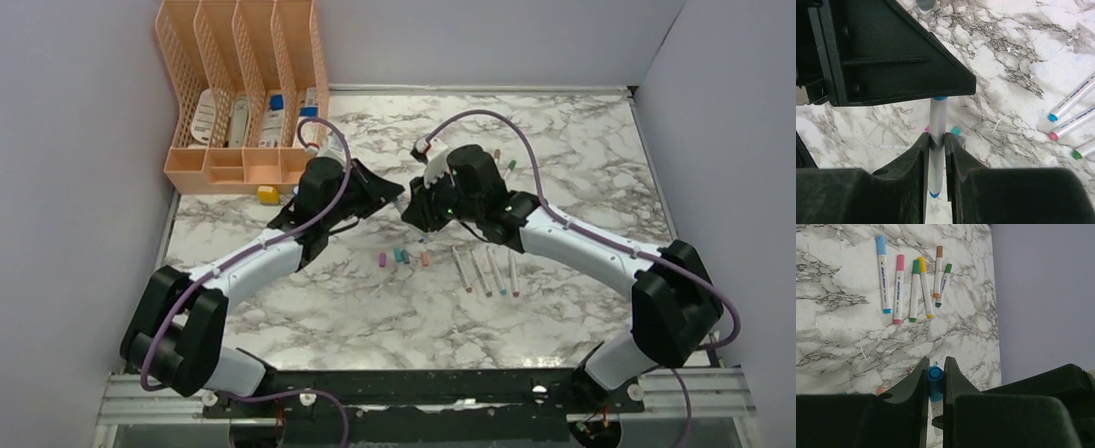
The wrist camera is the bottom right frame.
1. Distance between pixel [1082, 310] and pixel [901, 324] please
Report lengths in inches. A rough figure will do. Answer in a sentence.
The 3D distance between pixel [1082, 310] and pixel [901, 324] comes to 24 in.
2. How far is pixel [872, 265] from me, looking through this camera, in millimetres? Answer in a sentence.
The range from the camera to pixel [872, 265] is 281 mm.
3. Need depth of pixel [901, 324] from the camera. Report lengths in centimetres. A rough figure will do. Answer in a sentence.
The estimated depth of pixel [901, 324] from the camera is 33 cm.
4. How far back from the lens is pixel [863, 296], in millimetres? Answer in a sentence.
In this image, the depth of pixel [863, 296] is roughly 268 mm.
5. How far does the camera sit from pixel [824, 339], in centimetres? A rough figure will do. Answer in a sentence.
From the viewpoint of this photo, pixel [824, 339] is 22 cm away.
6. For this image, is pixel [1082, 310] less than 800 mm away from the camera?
Yes.
